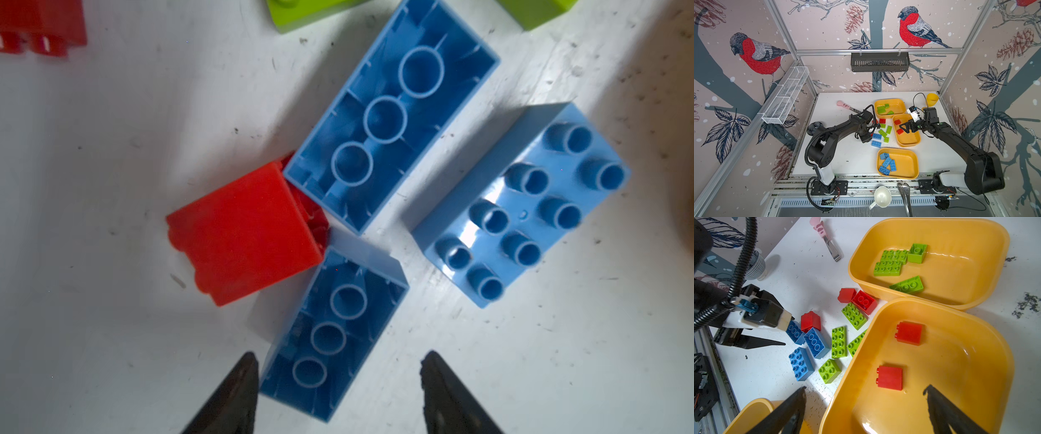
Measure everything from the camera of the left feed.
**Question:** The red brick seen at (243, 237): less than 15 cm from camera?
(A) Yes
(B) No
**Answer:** (A) Yes

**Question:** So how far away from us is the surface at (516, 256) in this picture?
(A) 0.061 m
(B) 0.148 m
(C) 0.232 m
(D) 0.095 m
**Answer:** (D) 0.095 m

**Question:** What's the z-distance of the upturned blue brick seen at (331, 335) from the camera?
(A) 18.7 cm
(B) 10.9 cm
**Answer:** (B) 10.9 cm

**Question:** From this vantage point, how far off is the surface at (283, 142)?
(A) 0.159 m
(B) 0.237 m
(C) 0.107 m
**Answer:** (C) 0.107 m

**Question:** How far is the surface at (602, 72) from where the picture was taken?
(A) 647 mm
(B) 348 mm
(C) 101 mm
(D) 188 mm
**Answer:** (C) 101 mm

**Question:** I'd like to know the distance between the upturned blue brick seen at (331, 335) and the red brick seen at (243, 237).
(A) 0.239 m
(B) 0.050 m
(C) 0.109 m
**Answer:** (B) 0.050 m

